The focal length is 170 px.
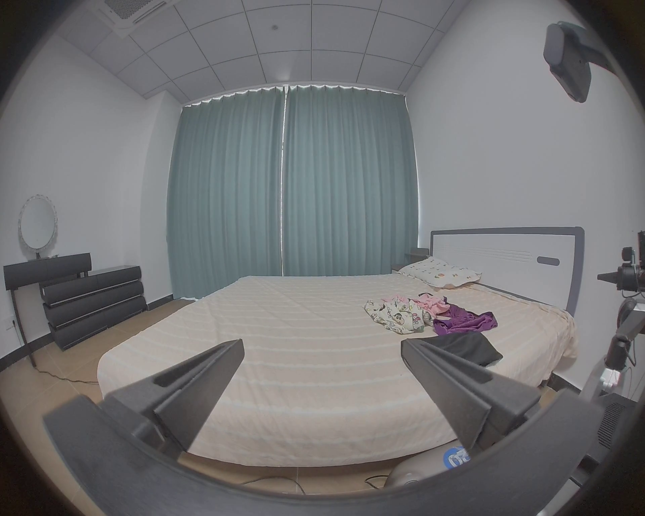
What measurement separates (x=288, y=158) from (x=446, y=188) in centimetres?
175.7

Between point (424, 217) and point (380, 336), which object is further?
point (424, 217)

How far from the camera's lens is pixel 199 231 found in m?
1.897

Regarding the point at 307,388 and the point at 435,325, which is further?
the point at 435,325

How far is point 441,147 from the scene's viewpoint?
1384mm

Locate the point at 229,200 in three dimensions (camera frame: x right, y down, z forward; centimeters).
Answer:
(-108.6, -68.5, 188.2)

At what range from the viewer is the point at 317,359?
48.3 centimetres

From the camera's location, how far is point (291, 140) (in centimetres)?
184.3

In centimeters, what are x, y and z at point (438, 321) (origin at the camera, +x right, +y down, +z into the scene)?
(46.0, 24.9, 58.3)

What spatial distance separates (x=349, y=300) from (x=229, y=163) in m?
2.083

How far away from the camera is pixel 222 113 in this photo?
5.723 ft

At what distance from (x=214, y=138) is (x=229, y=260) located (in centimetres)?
162.6

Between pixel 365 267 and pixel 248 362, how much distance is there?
1.793 m

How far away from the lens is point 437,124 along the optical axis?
135.6 cm

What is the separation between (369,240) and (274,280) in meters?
1.179

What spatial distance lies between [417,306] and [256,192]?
1.940 meters

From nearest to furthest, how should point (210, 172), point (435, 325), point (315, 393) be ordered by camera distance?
1. point (315, 393)
2. point (435, 325)
3. point (210, 172)

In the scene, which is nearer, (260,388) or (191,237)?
(260,388)

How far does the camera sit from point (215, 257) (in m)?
1.951

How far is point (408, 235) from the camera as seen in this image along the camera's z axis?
2055 millimetres

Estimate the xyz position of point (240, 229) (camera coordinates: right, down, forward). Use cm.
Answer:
(-94.2, -32.9, 193.3)

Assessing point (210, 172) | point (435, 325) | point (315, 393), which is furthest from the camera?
point (210, 172)

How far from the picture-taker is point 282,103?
69.62 inches
